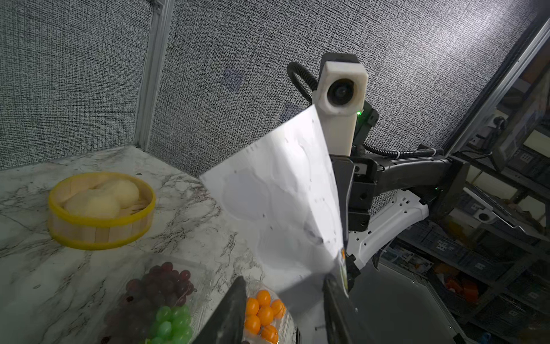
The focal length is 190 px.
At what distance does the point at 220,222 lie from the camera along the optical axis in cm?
55.7

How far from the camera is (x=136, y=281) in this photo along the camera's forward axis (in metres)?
0.280

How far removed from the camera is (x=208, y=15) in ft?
1.947

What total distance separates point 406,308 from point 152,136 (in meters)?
1.051

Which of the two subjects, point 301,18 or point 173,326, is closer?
point 173,326

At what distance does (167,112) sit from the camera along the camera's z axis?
2.308 ft

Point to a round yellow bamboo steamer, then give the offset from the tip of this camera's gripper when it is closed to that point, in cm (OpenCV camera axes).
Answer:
(100, 208), offset (-32.6, 0.5, 25.0)

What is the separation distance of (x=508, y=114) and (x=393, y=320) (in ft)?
2.131

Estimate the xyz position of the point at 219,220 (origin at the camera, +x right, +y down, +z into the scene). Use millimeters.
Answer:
(-181, 125, 561)

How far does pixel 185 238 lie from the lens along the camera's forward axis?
1.507 ft

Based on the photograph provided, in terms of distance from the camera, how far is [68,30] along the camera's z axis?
1.392ft

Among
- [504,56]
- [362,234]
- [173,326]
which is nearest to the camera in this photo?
[173,326]

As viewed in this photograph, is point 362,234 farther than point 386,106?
No

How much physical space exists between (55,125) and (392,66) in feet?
3.021

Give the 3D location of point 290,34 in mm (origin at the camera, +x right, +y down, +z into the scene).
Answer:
(27, -402, 586)

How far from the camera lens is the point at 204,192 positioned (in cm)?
63.5

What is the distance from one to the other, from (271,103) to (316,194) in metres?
0.622

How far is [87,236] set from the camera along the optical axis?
334 millimetres
